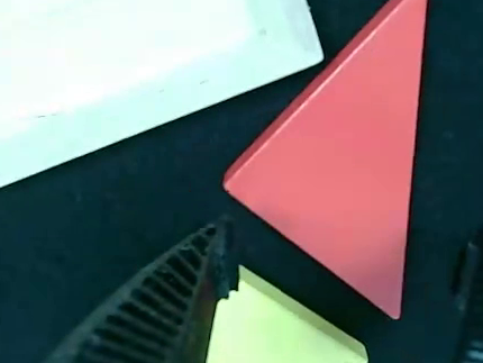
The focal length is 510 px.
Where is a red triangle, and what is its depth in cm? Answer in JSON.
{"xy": [348, 175], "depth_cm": 14.2}
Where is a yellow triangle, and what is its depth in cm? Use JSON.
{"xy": [275, 336], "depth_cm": 16.5}
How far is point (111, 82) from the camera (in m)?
0.13
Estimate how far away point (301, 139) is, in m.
0.14
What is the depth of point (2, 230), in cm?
14.6
